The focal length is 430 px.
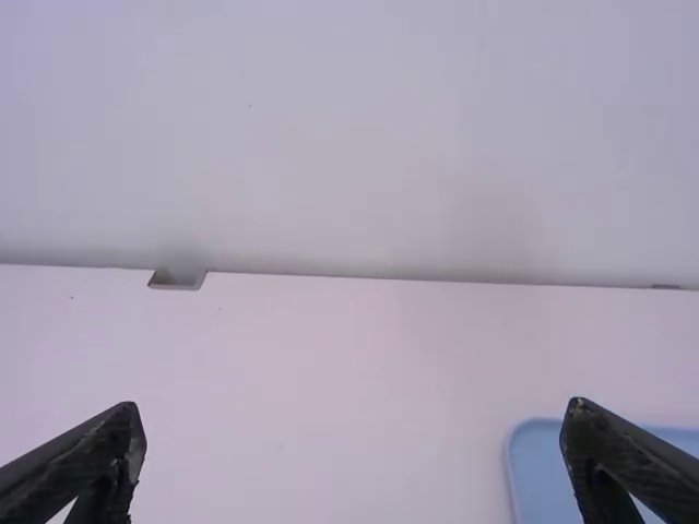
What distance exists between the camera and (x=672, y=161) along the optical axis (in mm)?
405

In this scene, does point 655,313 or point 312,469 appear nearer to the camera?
point 312,469

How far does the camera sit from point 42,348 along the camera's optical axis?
1.430ft

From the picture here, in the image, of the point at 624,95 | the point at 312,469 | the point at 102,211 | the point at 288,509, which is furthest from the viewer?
the point at 102,211

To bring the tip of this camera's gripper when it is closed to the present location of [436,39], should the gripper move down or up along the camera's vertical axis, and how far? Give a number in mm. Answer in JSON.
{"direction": "up", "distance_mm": 223}

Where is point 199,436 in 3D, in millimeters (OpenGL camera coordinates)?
(-130, -145, -366)

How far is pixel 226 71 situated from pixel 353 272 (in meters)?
0.262

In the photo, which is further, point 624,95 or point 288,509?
point 624,95

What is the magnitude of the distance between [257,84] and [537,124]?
26.0cm

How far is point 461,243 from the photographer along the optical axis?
0.489m

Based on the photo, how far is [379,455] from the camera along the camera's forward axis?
1.153 ft

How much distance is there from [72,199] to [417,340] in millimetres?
422

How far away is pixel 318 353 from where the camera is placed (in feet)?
1.404

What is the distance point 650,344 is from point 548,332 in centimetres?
9.9

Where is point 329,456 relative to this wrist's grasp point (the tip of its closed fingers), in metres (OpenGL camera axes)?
(-0.018, -0.121, -0.256)

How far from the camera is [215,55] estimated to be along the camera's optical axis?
0.374 metres

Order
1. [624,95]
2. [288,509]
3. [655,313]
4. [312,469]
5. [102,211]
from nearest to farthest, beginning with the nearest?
[288,509] < [312,469] < [624,95] < [655,313] < [102,211]

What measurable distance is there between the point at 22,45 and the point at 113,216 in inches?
7.29

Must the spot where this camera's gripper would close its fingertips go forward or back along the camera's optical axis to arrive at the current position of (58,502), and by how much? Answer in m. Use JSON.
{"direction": "back", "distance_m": 0.026}

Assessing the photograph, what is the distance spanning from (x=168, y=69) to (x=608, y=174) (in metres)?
0.429

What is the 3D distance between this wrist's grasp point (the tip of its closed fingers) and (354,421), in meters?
0.296

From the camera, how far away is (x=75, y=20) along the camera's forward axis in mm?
363

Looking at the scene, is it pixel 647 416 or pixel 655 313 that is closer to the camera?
pixel 647 416

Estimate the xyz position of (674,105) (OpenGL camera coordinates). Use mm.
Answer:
(283, 142, -371)

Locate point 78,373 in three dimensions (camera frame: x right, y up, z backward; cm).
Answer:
(-26.6, -10.4, -41.3)

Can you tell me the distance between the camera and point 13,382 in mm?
407

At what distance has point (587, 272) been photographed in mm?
502
